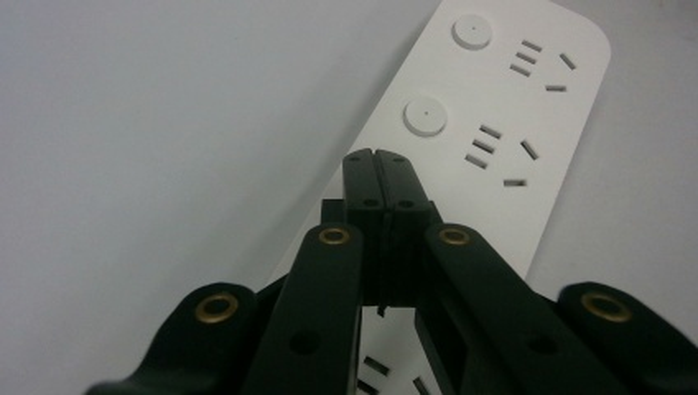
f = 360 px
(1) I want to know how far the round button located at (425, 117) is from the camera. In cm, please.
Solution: approx. 12.5 cm
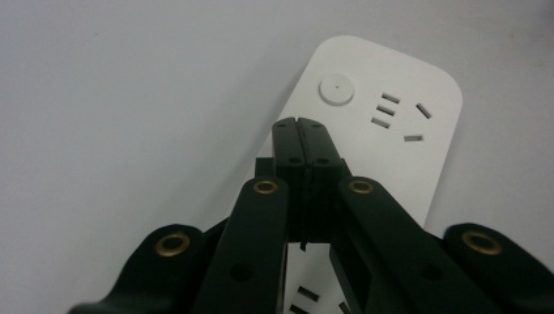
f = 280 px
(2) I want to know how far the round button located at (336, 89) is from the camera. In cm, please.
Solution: approx. 12.3 cm
